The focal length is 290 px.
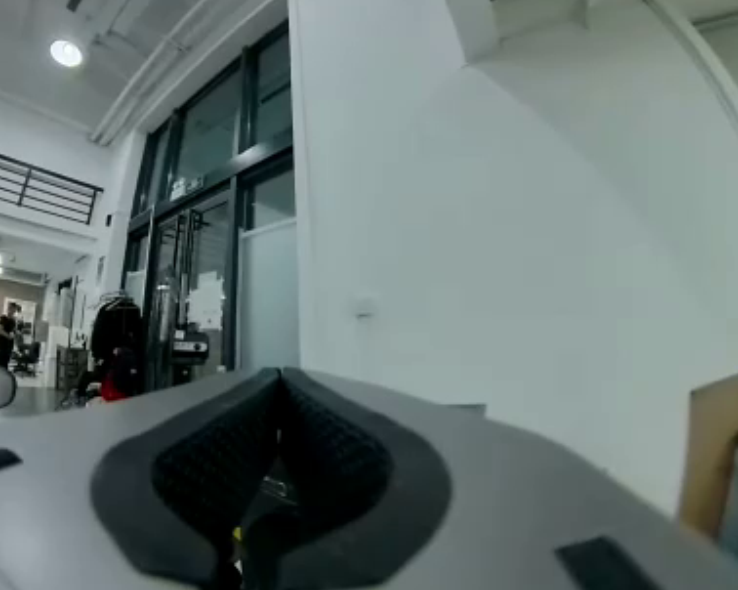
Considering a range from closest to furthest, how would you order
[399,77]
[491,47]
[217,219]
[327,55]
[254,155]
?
[491,47] → [399,77] → [327,55] → [254,155] → [217,219]

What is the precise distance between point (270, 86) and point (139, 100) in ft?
8.97

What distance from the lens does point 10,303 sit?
3315 millimetres

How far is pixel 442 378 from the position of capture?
4.286 ft

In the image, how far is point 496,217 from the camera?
49.02 inches

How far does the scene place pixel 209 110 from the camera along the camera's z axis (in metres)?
2.97

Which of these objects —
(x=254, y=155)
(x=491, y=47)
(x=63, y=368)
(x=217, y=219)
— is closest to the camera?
(x=491, y=47)

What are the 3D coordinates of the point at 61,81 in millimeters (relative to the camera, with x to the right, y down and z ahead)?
(-4863, -3341, 2216)

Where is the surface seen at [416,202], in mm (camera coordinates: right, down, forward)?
(239, -430, 1390)

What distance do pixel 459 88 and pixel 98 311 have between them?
12.909 ft

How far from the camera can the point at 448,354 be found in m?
1.30

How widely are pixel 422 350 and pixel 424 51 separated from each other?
159.5 cm

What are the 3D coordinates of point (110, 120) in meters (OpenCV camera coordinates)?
(-4.314, -2.877, 3.125)

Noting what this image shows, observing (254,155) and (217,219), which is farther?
(217,219)

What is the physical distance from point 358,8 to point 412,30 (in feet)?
2.03

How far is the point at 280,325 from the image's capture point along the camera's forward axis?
2080 millimetres

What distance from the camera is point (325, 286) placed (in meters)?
1.57

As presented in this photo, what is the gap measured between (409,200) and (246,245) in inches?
60.02

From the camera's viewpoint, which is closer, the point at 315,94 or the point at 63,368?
the point at 315,94

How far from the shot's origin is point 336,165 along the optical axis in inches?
62.61

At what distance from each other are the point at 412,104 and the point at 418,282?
93.9 cm

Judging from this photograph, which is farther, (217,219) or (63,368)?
(63,368)

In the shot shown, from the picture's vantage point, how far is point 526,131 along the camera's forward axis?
3.885 ft
